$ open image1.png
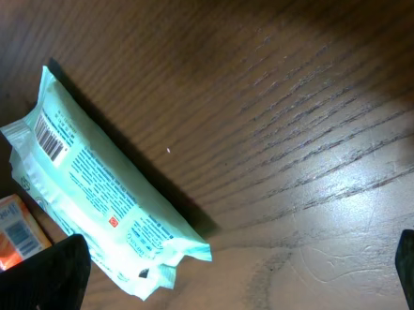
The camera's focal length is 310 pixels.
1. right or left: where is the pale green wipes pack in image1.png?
left
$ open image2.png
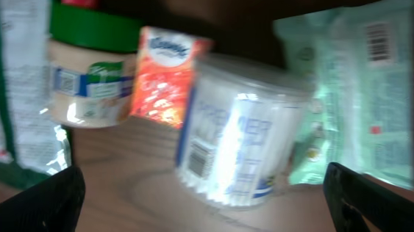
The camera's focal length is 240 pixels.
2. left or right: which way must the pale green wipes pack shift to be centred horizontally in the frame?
left
